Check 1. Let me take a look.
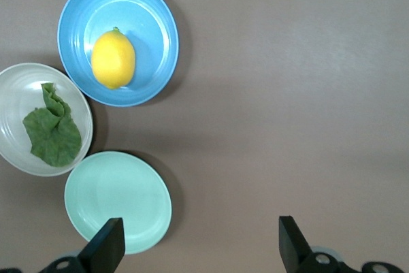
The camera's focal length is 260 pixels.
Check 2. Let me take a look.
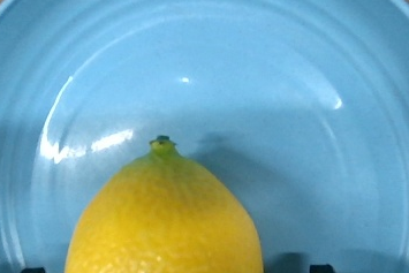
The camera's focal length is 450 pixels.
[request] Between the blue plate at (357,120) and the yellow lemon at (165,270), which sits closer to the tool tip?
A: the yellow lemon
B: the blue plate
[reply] A
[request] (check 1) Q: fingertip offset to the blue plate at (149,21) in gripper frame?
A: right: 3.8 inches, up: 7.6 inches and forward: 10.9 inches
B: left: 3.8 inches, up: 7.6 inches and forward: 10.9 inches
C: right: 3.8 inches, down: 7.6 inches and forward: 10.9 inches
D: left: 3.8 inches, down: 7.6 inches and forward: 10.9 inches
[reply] B
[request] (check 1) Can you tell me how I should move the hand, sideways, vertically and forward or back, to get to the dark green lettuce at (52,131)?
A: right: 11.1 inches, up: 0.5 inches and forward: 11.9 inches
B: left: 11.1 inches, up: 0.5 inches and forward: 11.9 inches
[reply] B
